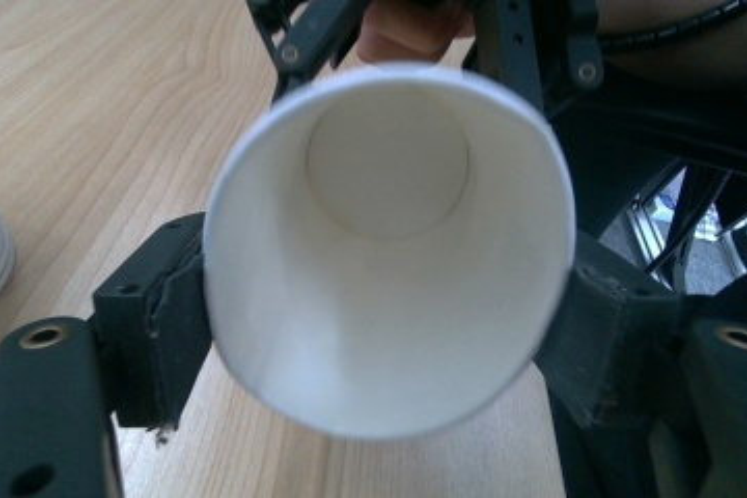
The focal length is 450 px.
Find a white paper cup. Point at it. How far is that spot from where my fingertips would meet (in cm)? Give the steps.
Where the fingertips would meet: at (374, 279), depth ~ 11.4 cm
White paper cup: at (389, 223), depth ~ 13.4 cm
Ahead = object depth - fingertip depth = 13.4 - 11.4 = 2.0 cm
Right of the fingertips ~ 0.6 cm
Down from the fingertips ~ -1.5 cm
Straight-line distance = sqrt(ahead**2 + right**2 + down**2) = sqrt(2.0**2 + 0.6**2 + (-1.5)**2) = 2.6 cm
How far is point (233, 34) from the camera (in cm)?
34.7
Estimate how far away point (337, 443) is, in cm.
16.6
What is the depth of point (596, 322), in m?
0.077
